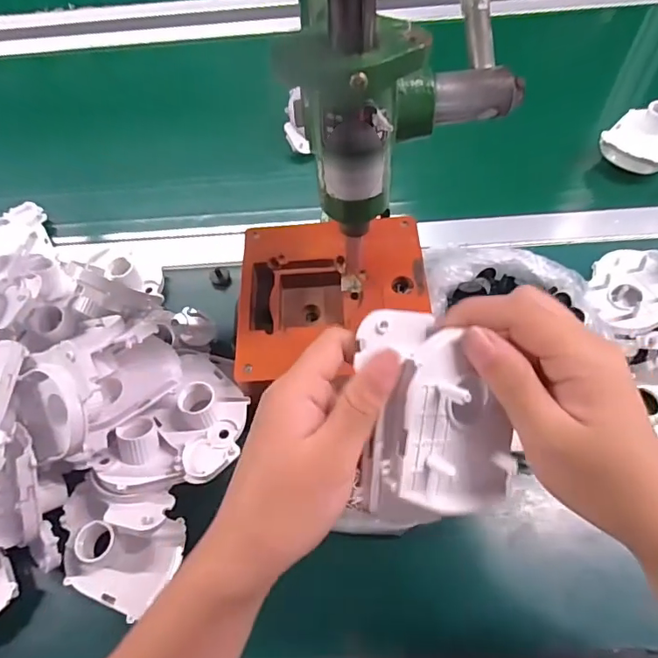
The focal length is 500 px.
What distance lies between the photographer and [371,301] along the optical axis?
1.302ft

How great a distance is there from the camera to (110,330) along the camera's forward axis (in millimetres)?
365

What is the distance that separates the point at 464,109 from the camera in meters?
0.278

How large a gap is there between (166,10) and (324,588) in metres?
1.014

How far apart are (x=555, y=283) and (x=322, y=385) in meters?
0.308

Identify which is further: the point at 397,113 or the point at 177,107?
the point at 177,107

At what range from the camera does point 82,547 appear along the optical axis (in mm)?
352

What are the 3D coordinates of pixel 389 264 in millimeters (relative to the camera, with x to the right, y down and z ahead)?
(49, -52, 407)

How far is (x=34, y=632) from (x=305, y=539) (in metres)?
0.273

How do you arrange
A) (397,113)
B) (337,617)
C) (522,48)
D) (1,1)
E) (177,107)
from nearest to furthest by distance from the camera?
(397,113)
(337,617)
(522,48)
(1,1)
(177,107)

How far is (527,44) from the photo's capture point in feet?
3.283

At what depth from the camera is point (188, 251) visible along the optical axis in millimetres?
551

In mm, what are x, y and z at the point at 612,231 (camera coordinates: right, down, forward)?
(294, -101, 518)

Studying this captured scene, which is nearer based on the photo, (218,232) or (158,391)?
(158,391)

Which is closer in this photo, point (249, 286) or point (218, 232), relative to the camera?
point (249, 286)

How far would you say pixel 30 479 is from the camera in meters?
0.337

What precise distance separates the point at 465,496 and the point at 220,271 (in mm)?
339

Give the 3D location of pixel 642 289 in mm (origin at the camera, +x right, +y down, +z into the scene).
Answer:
(270, -34, 431)

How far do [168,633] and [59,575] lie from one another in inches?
8.11

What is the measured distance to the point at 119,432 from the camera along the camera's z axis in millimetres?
359

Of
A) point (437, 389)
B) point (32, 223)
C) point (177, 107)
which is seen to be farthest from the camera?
point (177, 107)

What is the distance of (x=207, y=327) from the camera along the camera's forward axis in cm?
45.6

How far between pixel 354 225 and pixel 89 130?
1.637 metres
